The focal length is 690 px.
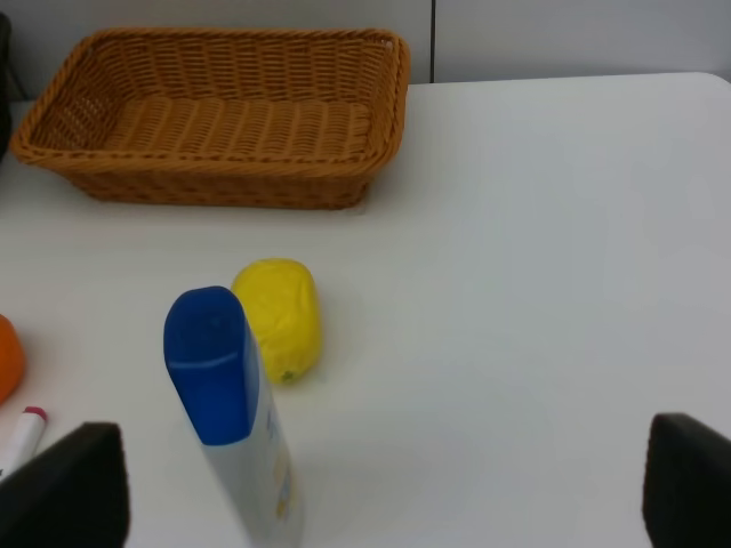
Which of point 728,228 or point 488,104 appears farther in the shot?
point 488,104

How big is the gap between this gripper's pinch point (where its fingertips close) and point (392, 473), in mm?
291

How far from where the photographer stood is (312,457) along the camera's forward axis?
1.342 feet

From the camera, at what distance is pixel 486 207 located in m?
0.549

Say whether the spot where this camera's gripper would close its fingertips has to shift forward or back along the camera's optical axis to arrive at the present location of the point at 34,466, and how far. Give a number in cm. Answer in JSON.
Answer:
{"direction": "back", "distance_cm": 2.2}

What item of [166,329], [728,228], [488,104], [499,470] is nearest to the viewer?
[166,329]

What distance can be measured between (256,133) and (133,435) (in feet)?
1.014

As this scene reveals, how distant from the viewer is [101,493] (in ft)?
0.350

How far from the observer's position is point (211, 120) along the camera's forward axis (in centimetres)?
64.6

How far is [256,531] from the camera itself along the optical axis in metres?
0.330

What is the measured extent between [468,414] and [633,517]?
0.341ft

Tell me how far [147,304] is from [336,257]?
0.141m

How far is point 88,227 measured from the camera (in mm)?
558

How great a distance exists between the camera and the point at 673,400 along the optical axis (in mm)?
421

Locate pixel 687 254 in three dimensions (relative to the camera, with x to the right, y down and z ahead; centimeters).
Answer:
(23.4, -1.8, 50.2)

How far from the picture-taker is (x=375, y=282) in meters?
0.501

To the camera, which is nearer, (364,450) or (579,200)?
(364,450)

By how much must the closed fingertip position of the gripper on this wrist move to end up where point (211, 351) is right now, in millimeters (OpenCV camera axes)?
(-59, -5, 128)

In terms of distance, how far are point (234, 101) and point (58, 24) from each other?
0.185 metres

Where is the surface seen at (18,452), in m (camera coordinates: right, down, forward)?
(-0.203, 0.102, 0.410)

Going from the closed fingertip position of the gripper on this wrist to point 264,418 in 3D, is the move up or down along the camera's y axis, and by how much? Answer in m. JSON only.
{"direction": "down", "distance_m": 0.027}

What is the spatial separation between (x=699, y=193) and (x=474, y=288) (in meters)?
0.205

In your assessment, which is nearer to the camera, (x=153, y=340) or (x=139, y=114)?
(x=153, y=340)

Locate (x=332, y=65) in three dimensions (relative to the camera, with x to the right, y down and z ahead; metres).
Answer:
(-0.028, -0.196, 0.632)

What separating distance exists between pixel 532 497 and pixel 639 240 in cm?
22.7

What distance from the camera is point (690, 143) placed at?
1.928 ft

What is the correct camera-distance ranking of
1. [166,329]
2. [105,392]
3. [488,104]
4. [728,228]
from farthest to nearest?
1. [488,104]
2. [728,228]
3. [105,392]
4. [166,329]
